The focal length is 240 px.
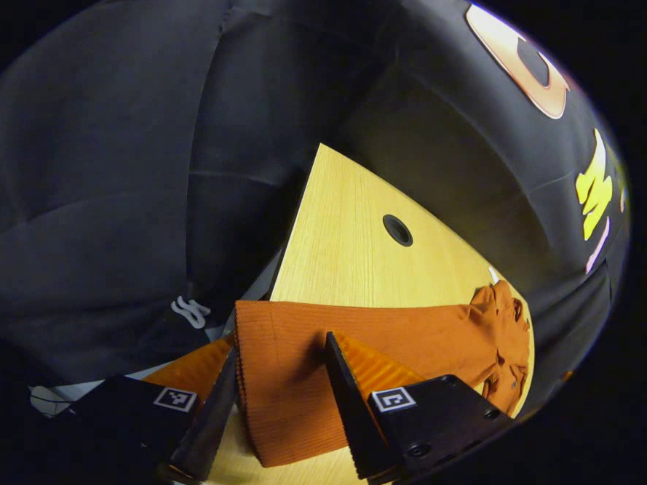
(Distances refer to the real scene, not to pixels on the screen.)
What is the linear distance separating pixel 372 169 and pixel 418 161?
0.09m

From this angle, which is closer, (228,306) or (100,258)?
(100,258)

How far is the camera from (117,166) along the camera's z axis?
0.18m

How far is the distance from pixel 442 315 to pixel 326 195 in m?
0.20

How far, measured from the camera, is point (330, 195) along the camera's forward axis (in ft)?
0.83

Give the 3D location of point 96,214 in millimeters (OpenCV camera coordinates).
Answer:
(-303, -44, 200)

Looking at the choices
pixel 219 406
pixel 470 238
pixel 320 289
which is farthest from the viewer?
pixel 470 238

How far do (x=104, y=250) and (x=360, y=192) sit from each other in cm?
40.7

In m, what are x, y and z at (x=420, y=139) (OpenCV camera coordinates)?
(0.155, -0.176, 0.307)

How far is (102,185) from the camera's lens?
0.18 metres

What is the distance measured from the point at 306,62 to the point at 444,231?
0.40 meters

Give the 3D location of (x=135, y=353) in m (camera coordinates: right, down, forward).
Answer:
(-0.474, 0.340, 0.390)

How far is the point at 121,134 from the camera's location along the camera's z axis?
16.0cm

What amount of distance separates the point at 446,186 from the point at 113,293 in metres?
0.67

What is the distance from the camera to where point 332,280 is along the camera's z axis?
176mm

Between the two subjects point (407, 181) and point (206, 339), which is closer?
point (407, 181)

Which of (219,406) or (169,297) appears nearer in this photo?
(219,406)

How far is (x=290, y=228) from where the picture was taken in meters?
0.19

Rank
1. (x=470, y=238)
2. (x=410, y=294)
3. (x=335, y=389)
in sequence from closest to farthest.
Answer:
(x=335, y=389), (x=410, y=294), (x=470, y=238)

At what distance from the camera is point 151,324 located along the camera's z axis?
422mm

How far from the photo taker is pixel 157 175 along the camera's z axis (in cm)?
24.9

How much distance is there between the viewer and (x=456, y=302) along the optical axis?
275mm

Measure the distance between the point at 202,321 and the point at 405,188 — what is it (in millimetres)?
588
